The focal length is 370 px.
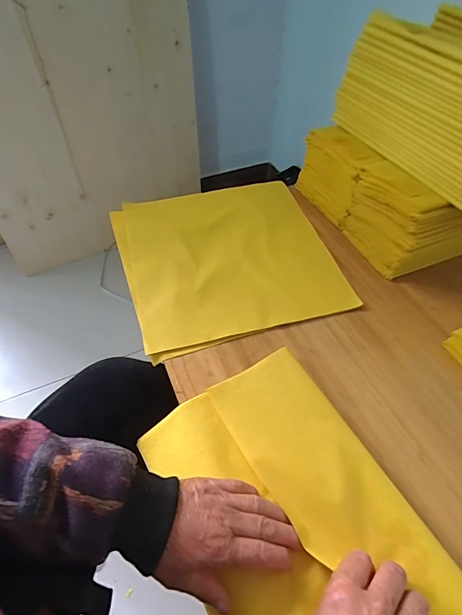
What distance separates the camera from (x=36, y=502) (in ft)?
0.897

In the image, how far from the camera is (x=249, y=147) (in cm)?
131.9

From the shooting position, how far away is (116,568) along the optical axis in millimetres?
687

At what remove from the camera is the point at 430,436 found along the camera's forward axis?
1.335ft

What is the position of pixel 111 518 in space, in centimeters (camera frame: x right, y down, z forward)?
(-9.0, 15.8, 28.1)

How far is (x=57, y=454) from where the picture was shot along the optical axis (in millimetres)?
290

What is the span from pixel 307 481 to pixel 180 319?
9.67 inches

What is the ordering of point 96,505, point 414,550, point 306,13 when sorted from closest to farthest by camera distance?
point 96,505, point 414,550, point 306,13

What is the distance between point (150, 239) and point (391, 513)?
0.477 metres

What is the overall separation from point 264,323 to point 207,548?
0.273 meters

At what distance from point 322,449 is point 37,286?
1.036 metres

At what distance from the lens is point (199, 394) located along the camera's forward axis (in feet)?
1.412

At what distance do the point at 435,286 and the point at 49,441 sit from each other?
0.534 m

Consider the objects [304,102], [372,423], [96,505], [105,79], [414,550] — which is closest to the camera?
[96,505]

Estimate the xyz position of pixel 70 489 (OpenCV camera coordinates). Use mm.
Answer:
(-119, 135, 278)

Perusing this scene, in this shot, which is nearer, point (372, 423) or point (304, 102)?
point (372, 423)

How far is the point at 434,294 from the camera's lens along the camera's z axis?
54.5 cm

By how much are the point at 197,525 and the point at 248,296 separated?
11.63 inches

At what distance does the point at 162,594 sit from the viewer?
2.236 feet

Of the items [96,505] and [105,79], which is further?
[105,79]

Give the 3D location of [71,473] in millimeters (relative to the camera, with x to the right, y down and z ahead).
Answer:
(-121, 126, 283)

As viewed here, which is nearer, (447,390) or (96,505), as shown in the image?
(96,505)

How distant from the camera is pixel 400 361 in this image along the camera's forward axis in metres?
0.468
